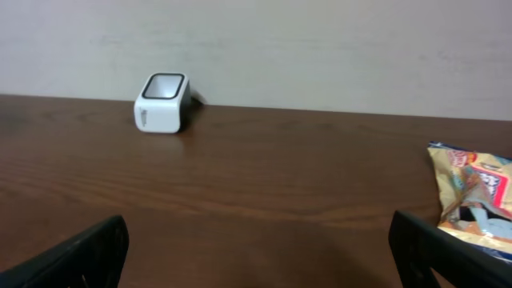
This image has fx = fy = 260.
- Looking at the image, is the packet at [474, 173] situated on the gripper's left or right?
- The packet at [474, 173]? right.
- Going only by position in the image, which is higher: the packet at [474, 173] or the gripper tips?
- In the image, the packet at [474, 173] appears higher than the gripper tips.
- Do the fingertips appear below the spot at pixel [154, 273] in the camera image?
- No.
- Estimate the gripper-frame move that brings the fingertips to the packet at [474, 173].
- Shift 11.6 in right, 4.3 in down and 8.9 in forward.
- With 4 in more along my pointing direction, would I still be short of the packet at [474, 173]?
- Yes.
